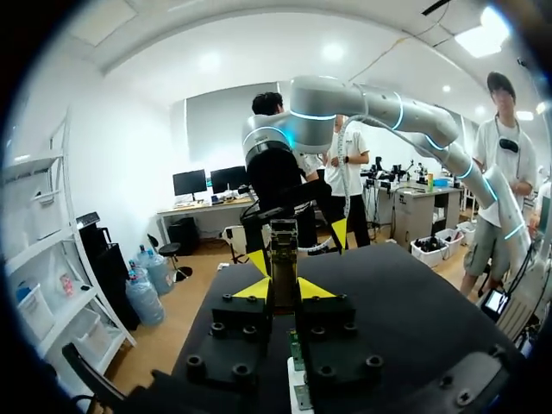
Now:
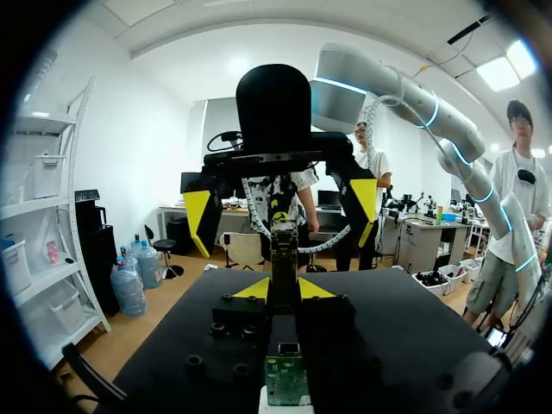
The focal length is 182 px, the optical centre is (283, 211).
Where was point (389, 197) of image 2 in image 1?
[379, 169]
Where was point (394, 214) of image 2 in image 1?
[386, 185]
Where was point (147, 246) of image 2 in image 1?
[153, 254]
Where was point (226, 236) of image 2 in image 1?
[228, 231]
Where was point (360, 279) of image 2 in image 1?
[357, 260]
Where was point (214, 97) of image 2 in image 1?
[192, 96]
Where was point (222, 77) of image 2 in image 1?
[196, 75]
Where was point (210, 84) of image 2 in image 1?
[186, 84]
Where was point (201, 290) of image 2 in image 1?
[220, 288]
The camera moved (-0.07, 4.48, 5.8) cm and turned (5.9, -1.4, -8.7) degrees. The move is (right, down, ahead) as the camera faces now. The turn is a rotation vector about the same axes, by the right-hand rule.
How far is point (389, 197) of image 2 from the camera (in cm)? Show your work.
Match in image 1: (379, 169)
Lens distortion: too large to triangulate
Depth by eye ~ 194.9 cm
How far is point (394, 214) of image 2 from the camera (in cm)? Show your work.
Match in image 1: (386, 185)
Lens distortion: too large to triangulate
Depth by eye ~ 179.2 cm
